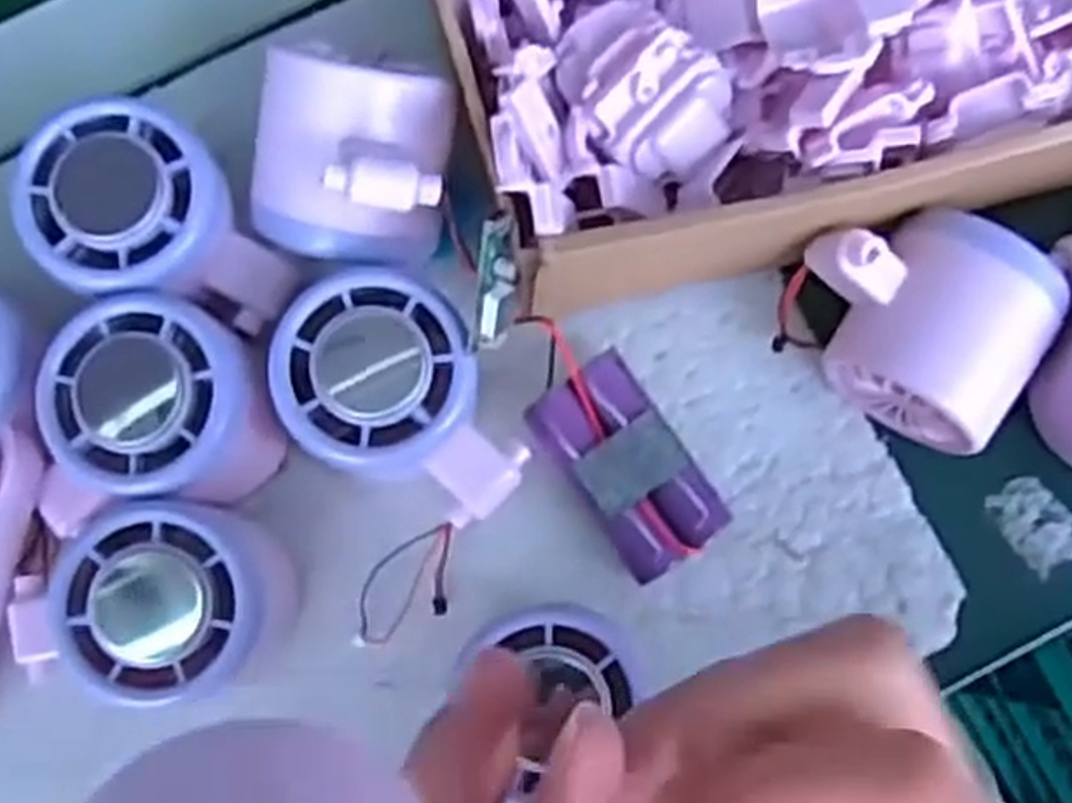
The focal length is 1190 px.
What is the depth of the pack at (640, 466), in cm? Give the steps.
Edges: (563, 377), (692, 554)
True span ≈ 6.8 cm
Apparent span = sqrt((692 - 563)^2 + (554 - 377)^2) = 219 px
Distance = focal length * true span / apparent span = 1190 * 6.8 / 219 = 36.9 cm
